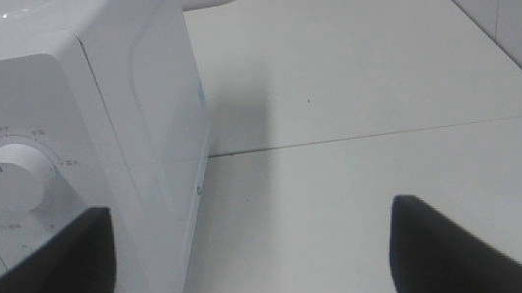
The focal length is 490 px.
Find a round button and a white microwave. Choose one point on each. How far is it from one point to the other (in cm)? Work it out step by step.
Round button: pixel (17, 178), depth ~ 27.3 cm
White microwave: pixel (69, 98), depth ~ 26.8 cm
Difference across the image ~ 5.4 cm
Depth difference = 27.3 - 26.8 = 0.5 cm
Distance = sqrt(difference across the image**2 + depth difference**2) = sqrt(5.4**2 + 0.5**2) = 5.4 cm
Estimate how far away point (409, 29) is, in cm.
81.3
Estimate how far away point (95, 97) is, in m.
0.293
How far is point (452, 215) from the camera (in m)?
0.444
